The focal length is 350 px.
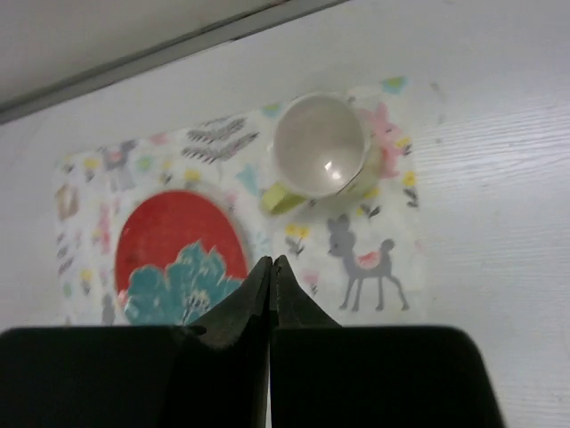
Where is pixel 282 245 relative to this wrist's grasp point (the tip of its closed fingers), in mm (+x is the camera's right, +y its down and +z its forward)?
(1, 14, 259)

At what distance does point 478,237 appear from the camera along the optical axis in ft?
1.071

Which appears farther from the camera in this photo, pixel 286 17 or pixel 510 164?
pixel 286 17

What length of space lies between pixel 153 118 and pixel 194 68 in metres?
0.093

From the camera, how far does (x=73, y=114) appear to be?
1.888ft

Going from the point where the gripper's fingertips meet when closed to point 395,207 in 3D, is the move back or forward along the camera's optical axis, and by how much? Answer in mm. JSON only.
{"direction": "forward", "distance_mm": 209}

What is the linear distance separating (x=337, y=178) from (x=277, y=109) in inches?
5.88

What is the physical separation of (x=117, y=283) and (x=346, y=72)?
0.425 m

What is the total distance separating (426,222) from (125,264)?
1.331 ft

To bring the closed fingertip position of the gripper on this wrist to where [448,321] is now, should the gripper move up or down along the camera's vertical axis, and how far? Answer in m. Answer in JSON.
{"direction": "down", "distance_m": 0.081}

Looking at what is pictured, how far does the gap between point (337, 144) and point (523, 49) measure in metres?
0.197

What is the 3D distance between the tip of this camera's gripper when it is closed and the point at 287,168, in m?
0.161

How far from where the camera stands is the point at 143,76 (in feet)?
1.678

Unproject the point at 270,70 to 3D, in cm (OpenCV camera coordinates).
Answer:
(-2.0, -17.6, 42.3)

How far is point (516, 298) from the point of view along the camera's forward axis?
31.3cm

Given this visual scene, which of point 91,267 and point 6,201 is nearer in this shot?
point 91,267

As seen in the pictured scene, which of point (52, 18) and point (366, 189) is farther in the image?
point (52, 18)

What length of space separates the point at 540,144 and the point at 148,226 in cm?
45.3

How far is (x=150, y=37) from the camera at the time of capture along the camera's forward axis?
1.655ft

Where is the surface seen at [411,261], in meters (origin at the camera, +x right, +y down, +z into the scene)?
(0.124, 0.045, 0.350)

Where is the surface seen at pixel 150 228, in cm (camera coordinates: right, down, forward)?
(-18.6, 1.6, 47.8)

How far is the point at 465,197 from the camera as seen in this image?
33.2cm

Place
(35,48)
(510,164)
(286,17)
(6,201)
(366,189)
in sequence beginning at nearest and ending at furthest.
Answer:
1. (510,164)
2. (366,189)
3. (286,17)
4. (35,48)
5. (6,201)

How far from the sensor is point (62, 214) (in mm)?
579

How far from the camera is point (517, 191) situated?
31.5 cm

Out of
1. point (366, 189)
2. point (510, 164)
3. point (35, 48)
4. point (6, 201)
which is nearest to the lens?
point (510, 164)

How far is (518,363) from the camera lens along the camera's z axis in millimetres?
311
